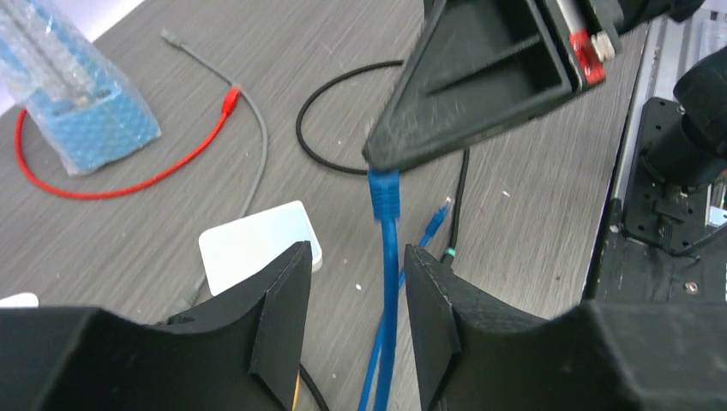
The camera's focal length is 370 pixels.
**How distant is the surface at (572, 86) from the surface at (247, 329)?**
Somewhere around 14.0 centimeters.

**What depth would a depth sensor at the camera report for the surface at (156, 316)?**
Depth: 34.4 centimeters.

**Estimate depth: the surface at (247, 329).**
7.0 centimeters or so.

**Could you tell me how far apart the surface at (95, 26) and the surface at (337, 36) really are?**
About 36.4 centimeters.

